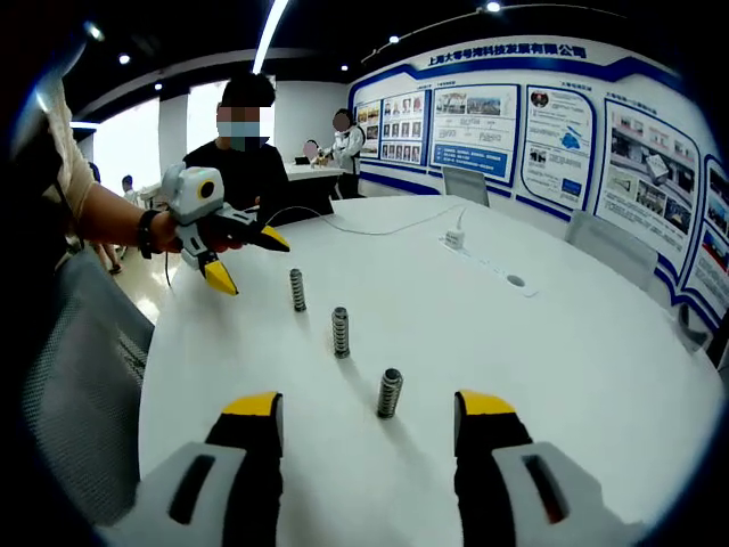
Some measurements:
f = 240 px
[request] Please verify whether the lens is less than 4000 mm from the surface at <409, 169>. Reply YES or NO.
[reply] YES
[request] Am I right that the surface at <268, 275> is closer to the camera than the surface at <291, 133>, or not? Reply YES or NO.
[reply] YES
[request] The surface at <178, 222> is how far from the camera in mm?
[reply] approx. 231 mm
[request] In terms of depth, which comes first from the camera: the surface at <377, 89> or the surface at <463, 254>?
[reply] the surface at <463, 254>
[request] From this vantage point, how far off is the surface at <448, 255> in mm?
[reply] approx. 474 mm
[request] In three-dimensional space, how far apart are the surface at <268, 275> and the surface at <291, 133> in mm?
[reply] approx. 4421 mm
[request] Taking depth into account, what's the distance between the surface at <178, 222> and the surface at <409, 169> in mm?
[reply] approx. 3265 mm
